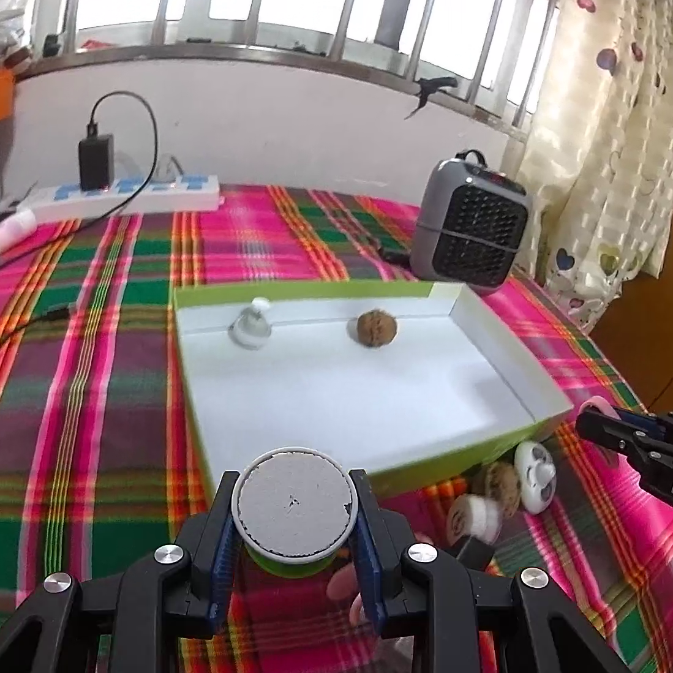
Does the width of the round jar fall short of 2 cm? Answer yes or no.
no

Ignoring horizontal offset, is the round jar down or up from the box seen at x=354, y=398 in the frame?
down

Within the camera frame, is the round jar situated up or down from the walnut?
down

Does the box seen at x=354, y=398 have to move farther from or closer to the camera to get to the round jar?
closer

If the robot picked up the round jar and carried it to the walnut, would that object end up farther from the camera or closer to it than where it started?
farther

